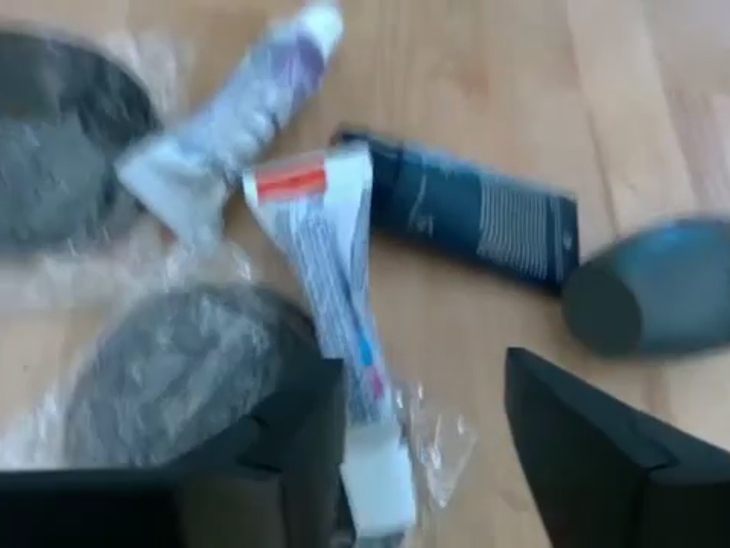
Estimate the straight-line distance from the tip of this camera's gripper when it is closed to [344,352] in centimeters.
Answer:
2.1

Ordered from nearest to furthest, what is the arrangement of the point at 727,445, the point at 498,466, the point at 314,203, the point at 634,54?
the point at 314,203
the point at 498,466
the point at 727,445
the point at 634,54

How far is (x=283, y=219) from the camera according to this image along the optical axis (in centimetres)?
12.8

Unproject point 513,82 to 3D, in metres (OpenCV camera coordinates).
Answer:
(0.064, -0.082, 0.210)

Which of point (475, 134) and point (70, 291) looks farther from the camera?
point (475, 134)

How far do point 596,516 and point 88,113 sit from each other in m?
0.175

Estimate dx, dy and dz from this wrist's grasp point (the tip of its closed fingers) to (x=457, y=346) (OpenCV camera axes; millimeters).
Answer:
(18, 4, 53)

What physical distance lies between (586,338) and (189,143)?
133 millimetres

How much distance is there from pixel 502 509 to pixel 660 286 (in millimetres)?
80

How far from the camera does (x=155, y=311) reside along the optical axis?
0.145 metres

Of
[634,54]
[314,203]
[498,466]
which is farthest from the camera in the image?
[634,54]

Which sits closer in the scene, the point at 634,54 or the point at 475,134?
the point at 475,134

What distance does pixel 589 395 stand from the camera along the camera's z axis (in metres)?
0.080

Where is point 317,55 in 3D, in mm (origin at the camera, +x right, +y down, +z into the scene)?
(-17, -76, 171)

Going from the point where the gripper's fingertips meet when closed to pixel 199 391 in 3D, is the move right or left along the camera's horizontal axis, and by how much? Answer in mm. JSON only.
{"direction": "left", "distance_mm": 59}

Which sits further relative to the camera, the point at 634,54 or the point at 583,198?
the point at 634,54

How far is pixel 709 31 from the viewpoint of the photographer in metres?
0.257

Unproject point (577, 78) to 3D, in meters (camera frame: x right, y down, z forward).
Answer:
(0.096, -0.089, 0.221)

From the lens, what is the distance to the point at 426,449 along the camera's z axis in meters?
0.148

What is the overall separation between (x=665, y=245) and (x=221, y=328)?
5.36 inches

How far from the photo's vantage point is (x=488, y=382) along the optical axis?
0.160 meters

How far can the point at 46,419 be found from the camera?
0.425 feet

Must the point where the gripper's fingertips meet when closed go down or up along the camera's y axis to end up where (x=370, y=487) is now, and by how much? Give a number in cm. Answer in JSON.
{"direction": "down", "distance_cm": 3.4}

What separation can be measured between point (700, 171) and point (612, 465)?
20.7 cm

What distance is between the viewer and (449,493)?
0.145 metres

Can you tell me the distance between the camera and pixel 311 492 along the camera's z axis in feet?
0.238
